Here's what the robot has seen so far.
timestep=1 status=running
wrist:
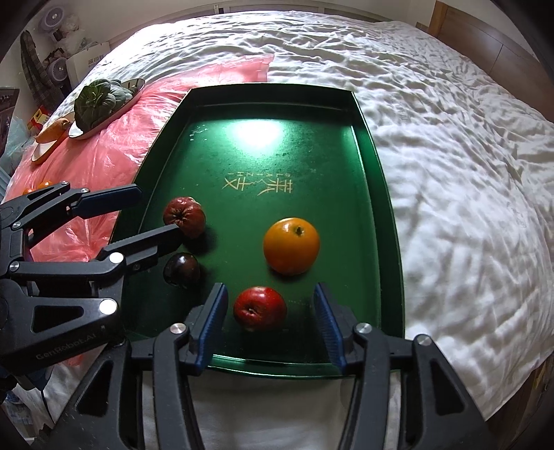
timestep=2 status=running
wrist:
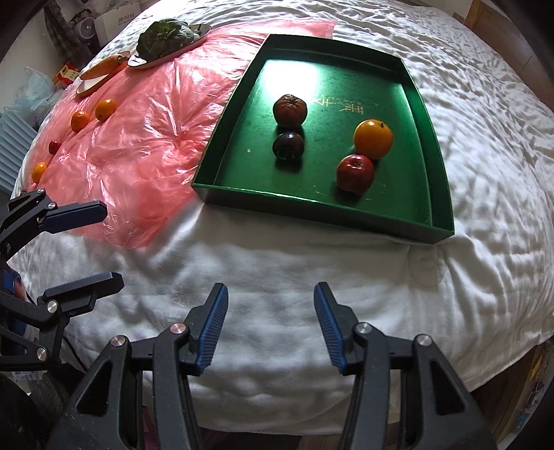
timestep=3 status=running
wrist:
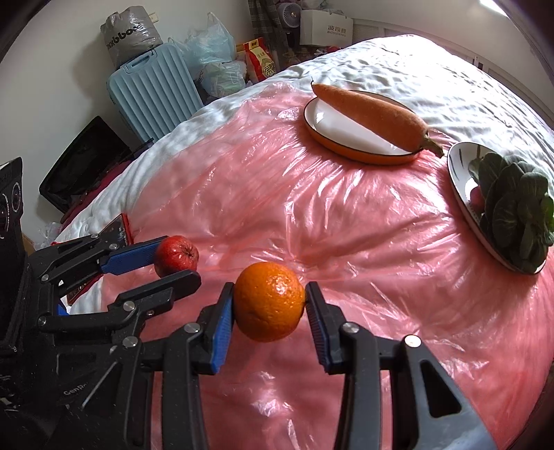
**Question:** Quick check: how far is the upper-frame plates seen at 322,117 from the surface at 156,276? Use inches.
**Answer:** 11.0

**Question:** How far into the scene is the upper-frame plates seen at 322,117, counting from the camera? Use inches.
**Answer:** 10.1

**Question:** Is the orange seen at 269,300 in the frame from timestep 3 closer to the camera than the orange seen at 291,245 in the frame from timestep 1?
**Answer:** Yes.

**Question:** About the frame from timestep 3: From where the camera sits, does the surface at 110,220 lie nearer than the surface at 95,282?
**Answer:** No.

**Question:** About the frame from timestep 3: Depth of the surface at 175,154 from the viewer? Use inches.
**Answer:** 10.4

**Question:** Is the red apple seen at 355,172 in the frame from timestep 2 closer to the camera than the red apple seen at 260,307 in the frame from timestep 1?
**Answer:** No.

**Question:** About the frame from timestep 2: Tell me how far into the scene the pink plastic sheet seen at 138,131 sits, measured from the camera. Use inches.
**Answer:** 8.0

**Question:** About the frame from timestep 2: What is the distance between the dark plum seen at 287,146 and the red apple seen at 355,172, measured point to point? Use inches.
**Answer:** 2.4

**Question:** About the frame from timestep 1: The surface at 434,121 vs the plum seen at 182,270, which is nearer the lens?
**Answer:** plum seen at 182,270

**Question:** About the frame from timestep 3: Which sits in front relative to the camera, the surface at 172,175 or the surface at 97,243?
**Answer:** surface at 97,243

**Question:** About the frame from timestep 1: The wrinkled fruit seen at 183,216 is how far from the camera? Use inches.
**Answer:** 5.6

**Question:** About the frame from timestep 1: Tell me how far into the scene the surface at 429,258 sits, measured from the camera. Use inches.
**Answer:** 5.6

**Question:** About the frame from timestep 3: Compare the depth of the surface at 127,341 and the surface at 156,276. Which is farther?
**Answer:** surface at 156,276

